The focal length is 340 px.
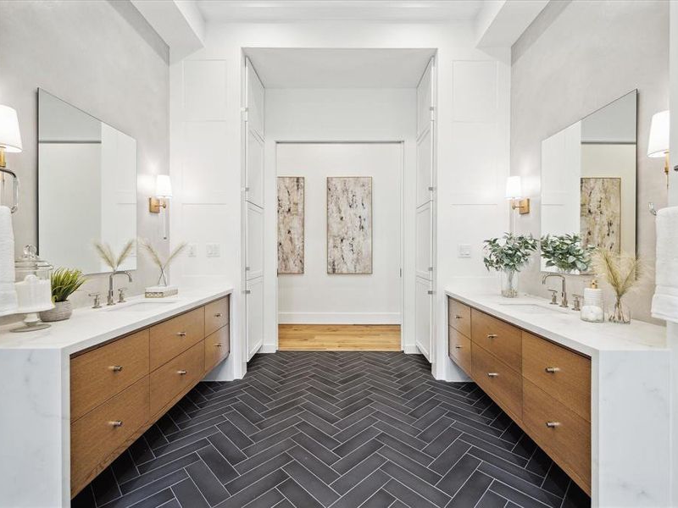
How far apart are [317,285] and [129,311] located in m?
3.49

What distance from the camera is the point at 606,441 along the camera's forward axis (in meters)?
1.27

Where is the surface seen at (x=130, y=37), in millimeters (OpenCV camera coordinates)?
(-1532, -1587, 2516)

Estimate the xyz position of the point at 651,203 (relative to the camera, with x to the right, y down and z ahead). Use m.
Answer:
(1.52, -0.25, 1.69)

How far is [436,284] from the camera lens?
3103 mm

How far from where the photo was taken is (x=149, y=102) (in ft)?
9.05

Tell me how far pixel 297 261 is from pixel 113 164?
10.5 ft

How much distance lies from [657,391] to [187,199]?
3.24m

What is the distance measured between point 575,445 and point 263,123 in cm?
373

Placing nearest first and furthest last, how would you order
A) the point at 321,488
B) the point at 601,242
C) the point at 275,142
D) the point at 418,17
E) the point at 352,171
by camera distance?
the point at 321,488 < the point at 601,242 < the point at 418,17 < the point at 275,142 < the point at 352,171

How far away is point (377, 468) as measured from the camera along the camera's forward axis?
180cm

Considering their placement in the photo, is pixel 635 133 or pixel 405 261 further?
pixel 405 261

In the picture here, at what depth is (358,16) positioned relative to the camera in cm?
303

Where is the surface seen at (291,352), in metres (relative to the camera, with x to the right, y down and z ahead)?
(-0.53, 1.09, 3.80)

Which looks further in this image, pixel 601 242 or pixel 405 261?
pixel 405 261

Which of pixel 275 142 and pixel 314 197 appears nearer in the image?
pixel 275 142

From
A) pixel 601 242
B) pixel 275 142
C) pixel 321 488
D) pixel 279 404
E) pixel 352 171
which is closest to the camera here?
pixel 321 488

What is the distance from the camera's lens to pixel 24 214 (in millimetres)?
1673

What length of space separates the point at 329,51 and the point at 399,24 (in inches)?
25.9

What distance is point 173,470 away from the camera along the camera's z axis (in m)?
1.78

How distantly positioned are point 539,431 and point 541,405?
14 cm

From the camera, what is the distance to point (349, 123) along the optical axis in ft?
12.5

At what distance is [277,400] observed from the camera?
103 inches
